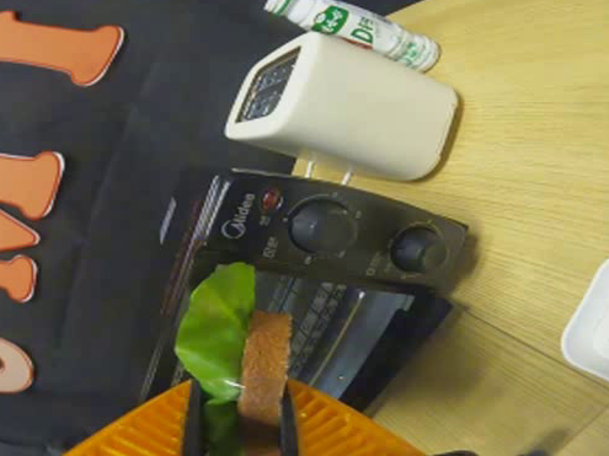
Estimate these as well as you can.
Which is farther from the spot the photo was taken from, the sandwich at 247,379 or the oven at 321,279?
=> the oven
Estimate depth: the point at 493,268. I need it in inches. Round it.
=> approx. 10 inches
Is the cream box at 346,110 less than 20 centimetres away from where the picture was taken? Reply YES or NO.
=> NO
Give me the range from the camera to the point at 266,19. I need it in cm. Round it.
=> approx. 58 centimetres
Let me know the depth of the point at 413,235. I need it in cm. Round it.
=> approx. 25 centimetres
